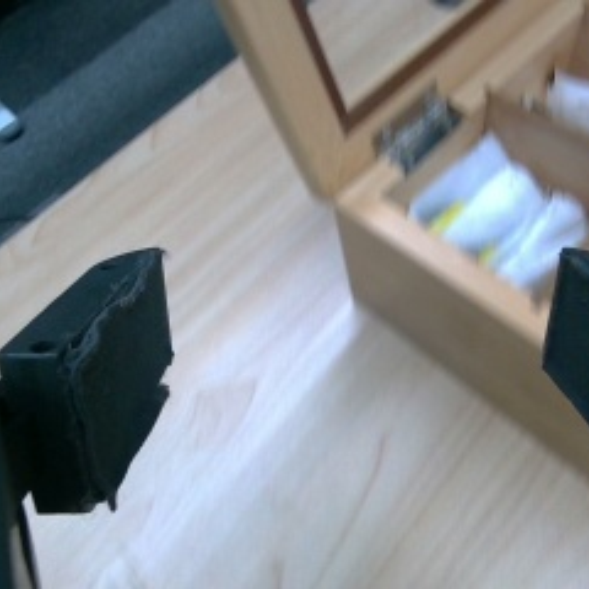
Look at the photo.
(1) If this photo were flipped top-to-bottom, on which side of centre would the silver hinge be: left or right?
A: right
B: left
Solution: A
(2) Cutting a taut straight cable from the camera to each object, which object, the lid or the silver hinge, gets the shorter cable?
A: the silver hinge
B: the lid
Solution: A
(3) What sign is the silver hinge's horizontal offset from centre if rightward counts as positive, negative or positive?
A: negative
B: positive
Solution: B
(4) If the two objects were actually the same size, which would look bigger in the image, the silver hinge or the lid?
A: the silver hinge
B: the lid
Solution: A
